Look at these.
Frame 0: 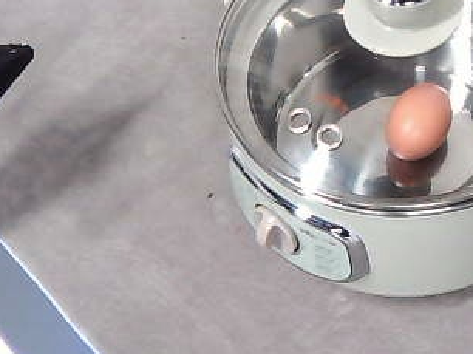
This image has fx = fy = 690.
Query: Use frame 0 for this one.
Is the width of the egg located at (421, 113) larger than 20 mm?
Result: yes
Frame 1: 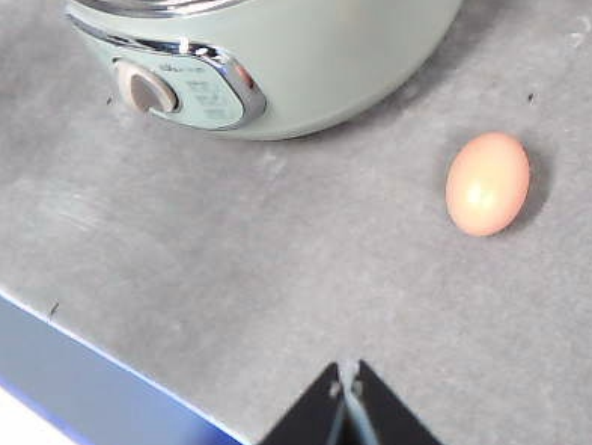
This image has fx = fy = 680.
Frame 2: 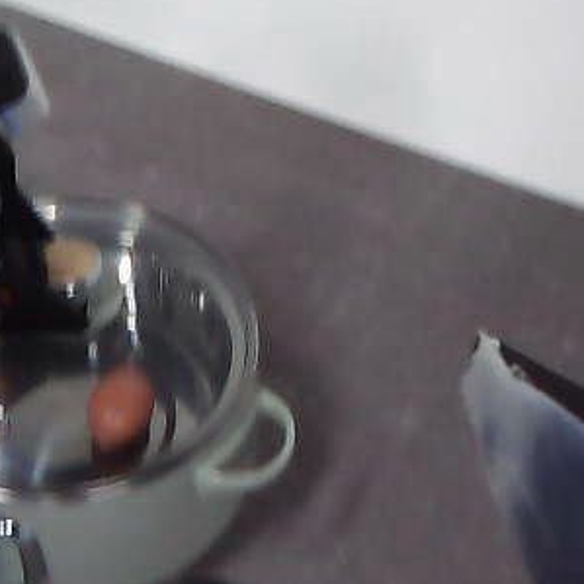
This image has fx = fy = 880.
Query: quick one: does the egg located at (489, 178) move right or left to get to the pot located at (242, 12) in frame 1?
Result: left
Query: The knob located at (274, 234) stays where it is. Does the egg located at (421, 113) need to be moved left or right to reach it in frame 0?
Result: left
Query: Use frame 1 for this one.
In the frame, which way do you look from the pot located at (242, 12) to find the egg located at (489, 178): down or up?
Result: down
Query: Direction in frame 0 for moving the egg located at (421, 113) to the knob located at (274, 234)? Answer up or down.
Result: down
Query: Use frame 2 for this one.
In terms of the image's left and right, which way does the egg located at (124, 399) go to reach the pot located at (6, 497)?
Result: left
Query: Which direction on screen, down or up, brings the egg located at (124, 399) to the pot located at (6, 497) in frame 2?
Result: down
